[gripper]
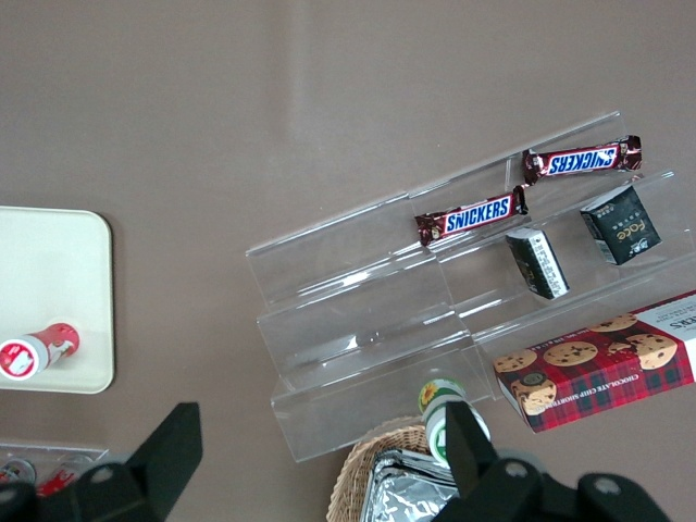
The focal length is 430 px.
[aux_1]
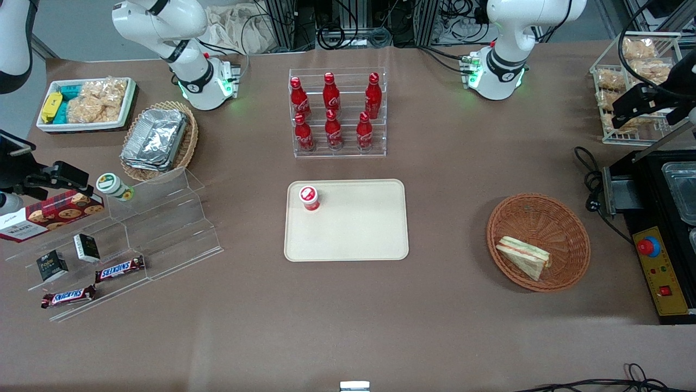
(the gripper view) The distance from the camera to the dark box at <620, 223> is 47 cm.
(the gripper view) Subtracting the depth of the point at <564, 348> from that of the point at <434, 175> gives 12 cm.
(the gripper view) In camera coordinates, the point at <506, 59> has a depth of 56 cm.
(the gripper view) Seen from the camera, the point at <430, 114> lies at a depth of 56 cm.
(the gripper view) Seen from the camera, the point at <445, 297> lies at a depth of 49 cm.
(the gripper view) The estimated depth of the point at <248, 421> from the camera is 62 cm.
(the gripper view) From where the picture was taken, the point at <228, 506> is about 63 cm away.
